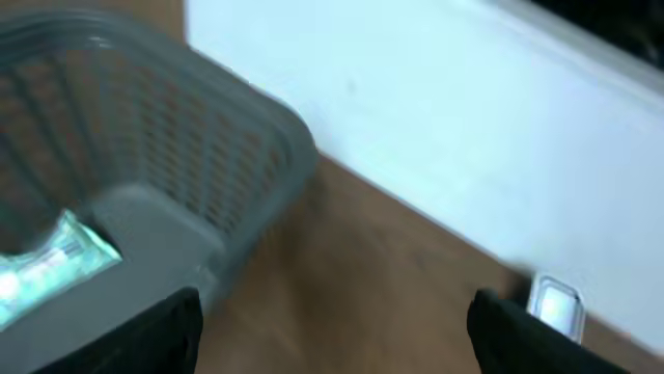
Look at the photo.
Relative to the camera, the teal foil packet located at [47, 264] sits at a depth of 38cm.
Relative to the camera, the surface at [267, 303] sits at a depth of 49cm.
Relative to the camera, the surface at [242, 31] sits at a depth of 58cm.
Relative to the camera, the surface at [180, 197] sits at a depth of 49cm.
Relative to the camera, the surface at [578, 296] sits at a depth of 55cm.
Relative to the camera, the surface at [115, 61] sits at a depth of 35cm.
